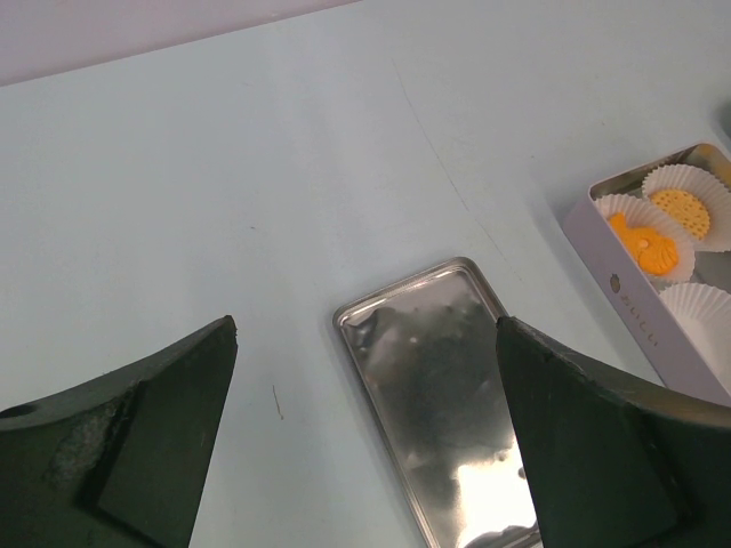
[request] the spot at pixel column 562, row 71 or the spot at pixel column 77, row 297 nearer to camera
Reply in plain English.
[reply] Pretty sure it's the spot at pixel column 77, row 297.
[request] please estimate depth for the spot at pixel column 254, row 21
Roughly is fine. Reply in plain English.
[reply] Estimated at 452 millimetres.
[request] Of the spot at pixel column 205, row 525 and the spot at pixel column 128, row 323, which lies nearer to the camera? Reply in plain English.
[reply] The spot at pixel column 205, row 525.
